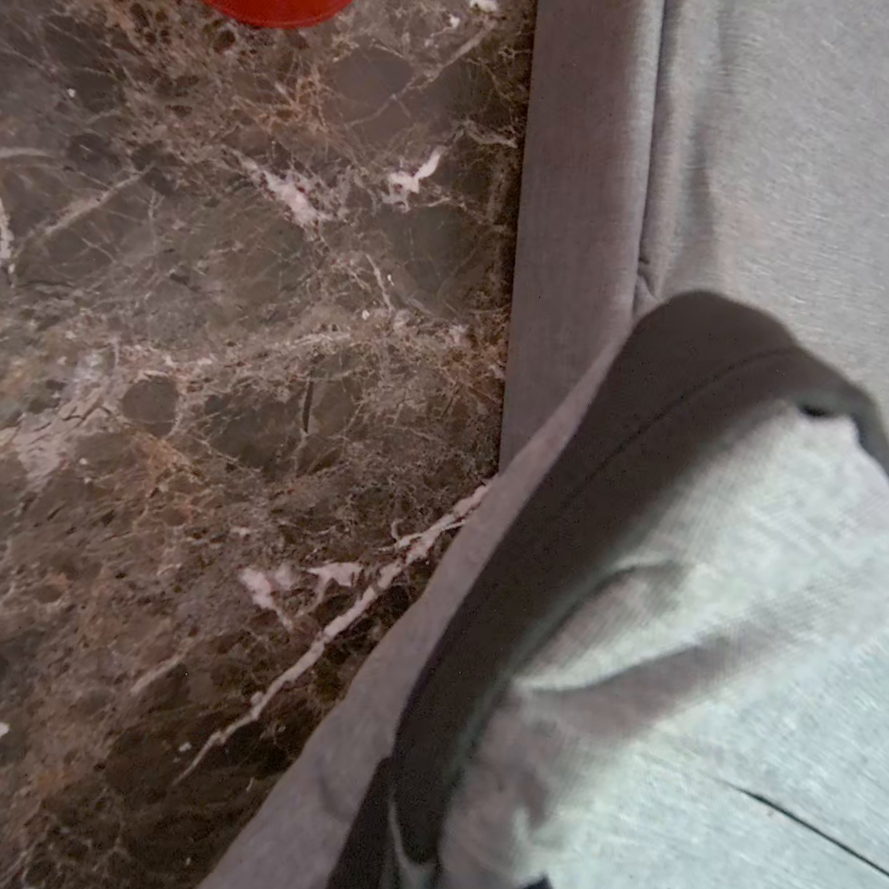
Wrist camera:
Q: hmm, the bag at (746, 804)... left of my hand or right? Tell me briefly.
A: The bag at (746, 804)? right.
Q: As the gripper's camera sees it, which way, up or down, to aim at the bag at (746, 804)? Answer in a sentence.
A: Go down.
